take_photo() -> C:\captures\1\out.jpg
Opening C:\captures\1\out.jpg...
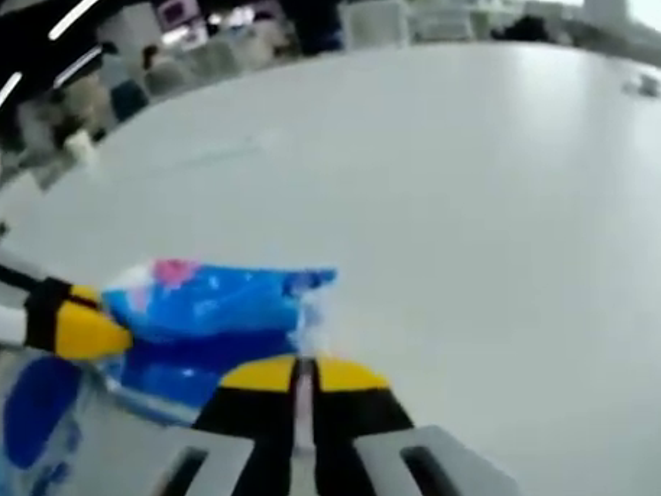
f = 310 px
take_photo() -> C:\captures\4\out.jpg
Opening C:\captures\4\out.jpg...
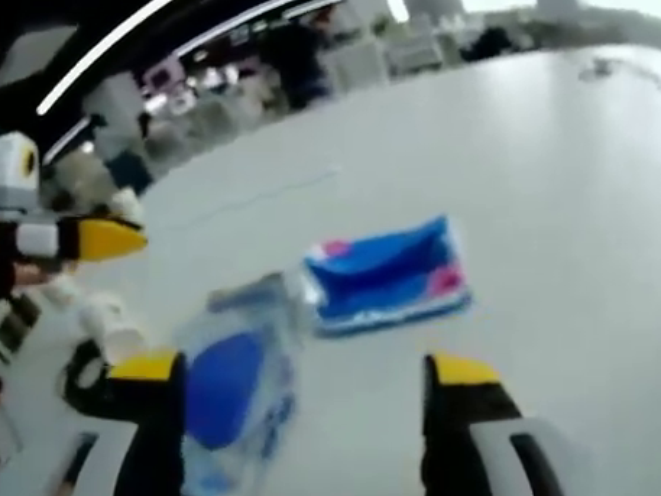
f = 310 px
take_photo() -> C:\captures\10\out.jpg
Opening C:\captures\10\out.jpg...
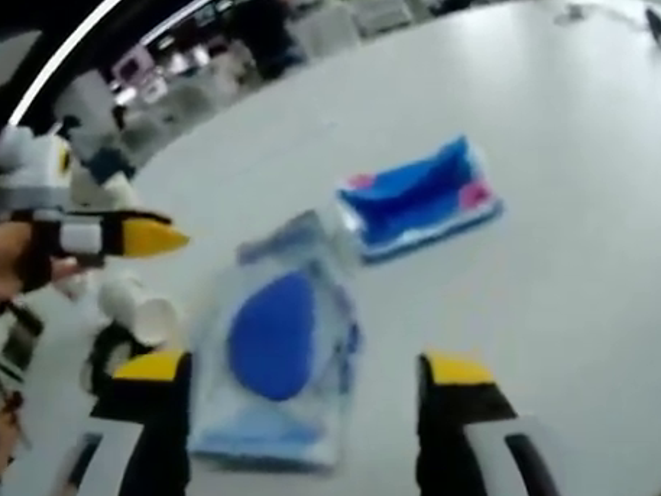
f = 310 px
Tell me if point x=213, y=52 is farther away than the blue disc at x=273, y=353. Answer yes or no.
Yes
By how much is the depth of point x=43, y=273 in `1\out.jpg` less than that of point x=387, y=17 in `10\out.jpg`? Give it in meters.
2.135
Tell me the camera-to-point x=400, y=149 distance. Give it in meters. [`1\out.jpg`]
0.296
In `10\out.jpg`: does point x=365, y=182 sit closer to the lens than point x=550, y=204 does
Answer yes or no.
No
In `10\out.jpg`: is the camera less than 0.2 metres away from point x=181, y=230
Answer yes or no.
No
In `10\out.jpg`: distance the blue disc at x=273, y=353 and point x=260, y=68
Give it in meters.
2.765
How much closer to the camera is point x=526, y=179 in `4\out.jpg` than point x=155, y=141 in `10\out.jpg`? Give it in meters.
2.126
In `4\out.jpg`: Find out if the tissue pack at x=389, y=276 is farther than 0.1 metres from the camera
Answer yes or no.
Yes
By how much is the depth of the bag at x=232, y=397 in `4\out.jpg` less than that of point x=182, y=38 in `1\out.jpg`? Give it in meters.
2.319
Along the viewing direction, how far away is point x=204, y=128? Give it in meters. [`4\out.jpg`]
2.398
